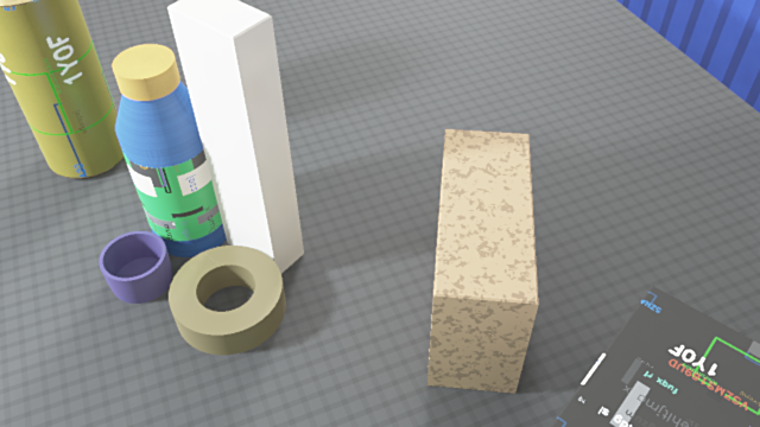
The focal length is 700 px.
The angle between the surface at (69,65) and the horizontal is 90°.
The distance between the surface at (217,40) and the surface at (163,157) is 8.7 cm.
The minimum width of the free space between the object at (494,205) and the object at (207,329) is 8.1 cm.
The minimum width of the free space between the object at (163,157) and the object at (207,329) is 1.5 cm.
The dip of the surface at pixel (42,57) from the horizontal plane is 90°.
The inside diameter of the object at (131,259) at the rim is 3.2 cm.
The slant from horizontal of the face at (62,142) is 90°.
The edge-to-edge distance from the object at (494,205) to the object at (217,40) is 7.8 cm.
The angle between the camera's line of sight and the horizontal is 47°.
